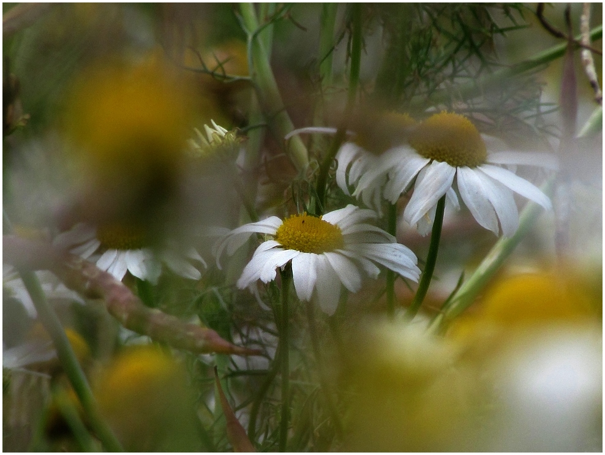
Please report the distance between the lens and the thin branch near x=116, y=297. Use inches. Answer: The thin branch near x=116, y=297 sits about 5.1 inches away.
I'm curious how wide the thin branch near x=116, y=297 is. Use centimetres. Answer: It measures about 0.5 centimetres.
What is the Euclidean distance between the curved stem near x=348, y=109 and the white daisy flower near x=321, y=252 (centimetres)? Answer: My estimate is 2.9 centimetres.
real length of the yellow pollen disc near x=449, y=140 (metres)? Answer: Best guess, 0.015 metres.
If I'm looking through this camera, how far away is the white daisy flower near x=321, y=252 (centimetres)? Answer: The depth is 15.3 centimetres.
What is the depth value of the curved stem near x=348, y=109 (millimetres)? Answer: It's 162 millimetres away.
